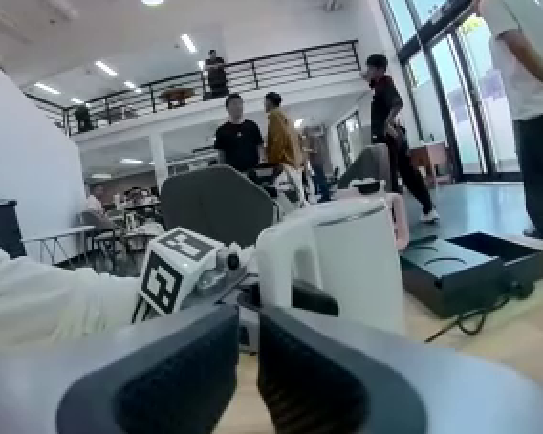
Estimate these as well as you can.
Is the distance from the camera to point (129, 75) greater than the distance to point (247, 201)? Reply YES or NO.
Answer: YES
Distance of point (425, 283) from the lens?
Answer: 53.3 centimetres
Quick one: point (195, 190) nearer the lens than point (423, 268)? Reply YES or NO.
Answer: NO
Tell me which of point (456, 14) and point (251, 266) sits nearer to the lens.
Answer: Point (251, 266)
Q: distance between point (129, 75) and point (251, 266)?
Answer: 761.0 centimetres
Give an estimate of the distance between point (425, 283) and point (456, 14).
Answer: 443.5 centimetres
